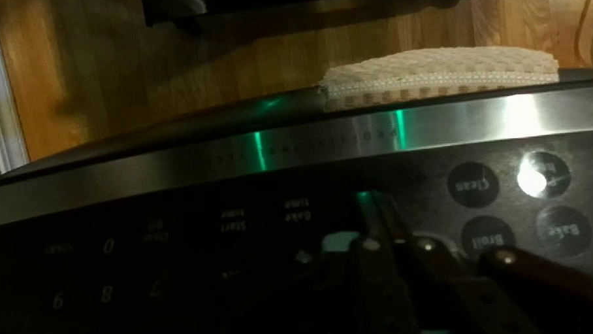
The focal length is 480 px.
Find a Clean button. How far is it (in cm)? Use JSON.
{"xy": [472, 184], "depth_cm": 18.0}
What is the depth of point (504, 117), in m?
0.187
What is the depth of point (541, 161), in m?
0.179
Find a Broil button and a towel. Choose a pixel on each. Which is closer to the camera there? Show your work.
Broil button: at (484, 234), depth ~ 17.2 cm
Towel: at (441, 77), depth ~ 32.4 cm
Comparison: 17.2 < 32.4
Answer: Broil button
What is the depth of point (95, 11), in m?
1.066
